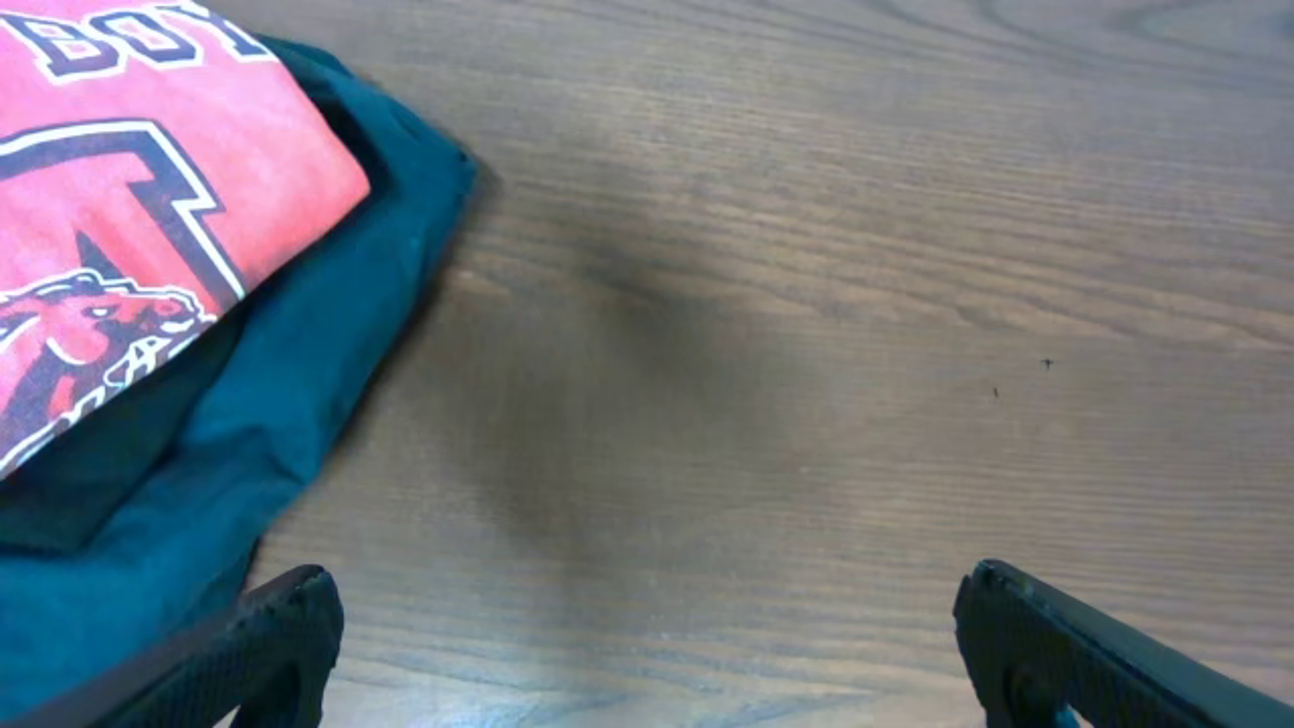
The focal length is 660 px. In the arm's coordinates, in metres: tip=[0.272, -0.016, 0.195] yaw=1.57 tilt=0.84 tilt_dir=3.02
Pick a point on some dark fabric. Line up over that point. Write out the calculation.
Dark fabric: at (69, 486)
Spot straight below the gripper: (585, 615)
Error right in the image ≈ -0.170 m
Error up in the image ≈ 0.036 m
Image right, in the arm's axes = (cos(yaw), sin(yaw)) = (cos(1.57), sin(1.57)) = (0.001, 1.000)
Image up, in the arm's axes = (-sin(yaw), cos(yaw)) = (-1.000, 0.001)
Move = error right · image right + error up · image up = -0.170 · (0.001, 1.000) + 0.036 · (-1.000, 0.001) = (-0.036, -0.170) m
Target = tip + move = (0.272, -0.016) + (-0.036, -0.170) = (0.236, -0.186) m
Distance to move = √((-0.036)² + (-0.170)²) = 0.174 m
Already lined up (within 0.02 m)? 0.174 ≥ 0.02, so no
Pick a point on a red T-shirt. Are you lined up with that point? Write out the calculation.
Red T-shirt: at (182, 172)
Spot straight below the gripper: (585, 615)
Error right in the image ≈ -0.130 m
Error up in the image ≈ 0.119 m
Image right, in the arm's axes = (cos(yaw), sin(yaw)) = (cos(1.57), sin(1.57)) = (0.001, 1.000)
Image up, in the arm's axes = (-sin(yaw), cos(yaw)) = (-1.000, 0.001)
Move = error right · image right + error up · image up = -0.130 · (0.001, 1.000) + 0.119 · (-1.000, 0.001) = (-0.119, -0.130) m
Target = tip + move = (0.272, -0.016) + (-0.119, -0.130) = (0.153, -0.146) m
Distance to move = √((-0.119)² + (-0.130)²) = 0.176 m
Lined up (within 0.02 m)? 0.176 ≥ 0.02, so no
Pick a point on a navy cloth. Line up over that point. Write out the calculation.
Navy cloth: at (96, 599)
Spot straight below the gripper: (585, 615)
Error right in the image ≈ -0.159 m
Error up in the image ≈ 0.002 m
Image right, in the arm's axes = (cos(yaw), sin(yaw)) = (cos(1.57), sin(1.57)) = (0.001, 1.000)
Image up, in the arm's axes = (-sin(yaw), cos(yaw)) = (-1.000, 0.001)
Move = error right · image right + error up · image up = -0.159 · (0.001, 1.000) + 0.002 · (-1.000, 0.001) = (-0.002, -0.159) m
Target = tip + move = (0.272, -0.016) + (-0.002, -0.159) = (0.270, -0.175) m
Distance to move = √((-0.002)² + (-0.159)²) = 0.159 m
Already lined up (within 0.02 m)? 0.159 ≥ 0.02, so no
